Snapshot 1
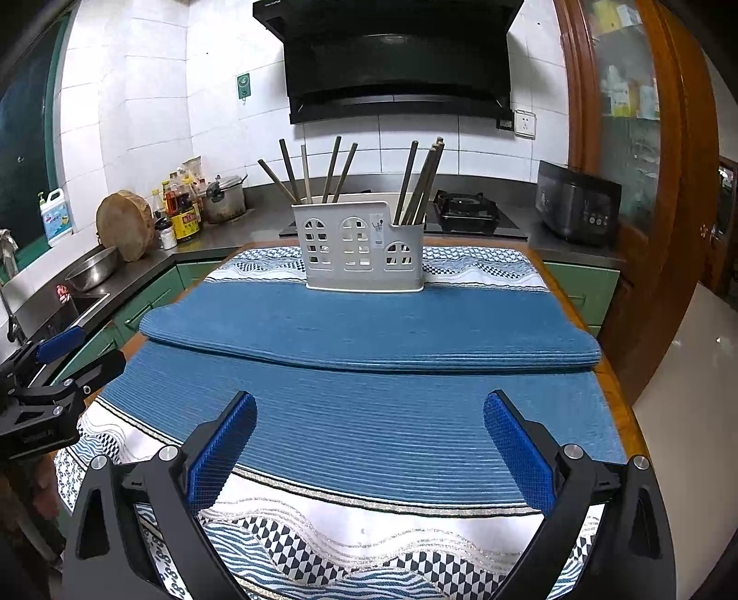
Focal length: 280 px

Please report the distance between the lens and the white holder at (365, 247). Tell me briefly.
Roughly 15.9 inches.
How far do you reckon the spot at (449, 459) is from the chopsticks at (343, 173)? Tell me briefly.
It comes to 13.9 inches.
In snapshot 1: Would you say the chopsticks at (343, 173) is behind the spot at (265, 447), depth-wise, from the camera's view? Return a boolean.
True
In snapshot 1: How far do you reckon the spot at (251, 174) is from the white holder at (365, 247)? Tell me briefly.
Somewhere around 43.4 inches.
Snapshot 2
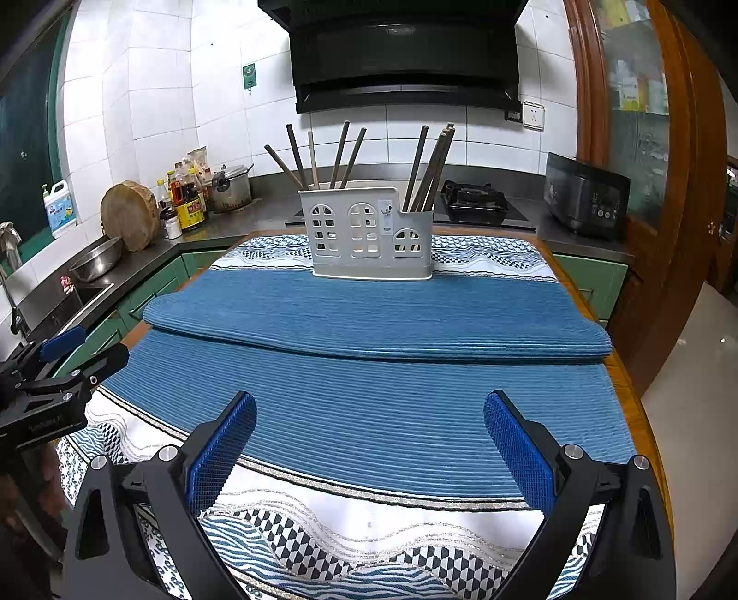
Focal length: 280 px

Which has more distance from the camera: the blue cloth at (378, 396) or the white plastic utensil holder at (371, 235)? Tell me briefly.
The white plastic utensil holder is further.
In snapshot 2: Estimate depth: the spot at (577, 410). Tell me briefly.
8.5 inches, roughly.
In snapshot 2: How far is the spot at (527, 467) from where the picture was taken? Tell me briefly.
Close to 2.7 inches.
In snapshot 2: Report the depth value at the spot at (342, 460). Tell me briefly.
8.4 inches, roughly.
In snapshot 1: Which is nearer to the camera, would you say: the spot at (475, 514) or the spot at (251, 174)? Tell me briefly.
Should be the spot at (475, 514).
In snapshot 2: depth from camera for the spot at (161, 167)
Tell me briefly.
The camera is 35.8 inches from the spot at (161, 167).
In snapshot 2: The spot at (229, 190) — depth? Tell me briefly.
Maybe 40.6 inches.
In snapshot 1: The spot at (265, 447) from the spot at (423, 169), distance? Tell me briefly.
~13.5 inches
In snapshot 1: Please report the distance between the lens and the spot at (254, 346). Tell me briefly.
I'd say 13.6 inches.
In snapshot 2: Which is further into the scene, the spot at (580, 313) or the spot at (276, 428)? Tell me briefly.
Farther: the spot at (580, 313)
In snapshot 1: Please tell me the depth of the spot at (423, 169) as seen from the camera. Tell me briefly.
Close to 11.8 inches.
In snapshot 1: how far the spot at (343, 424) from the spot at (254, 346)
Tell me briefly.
roughly 6.5 inches
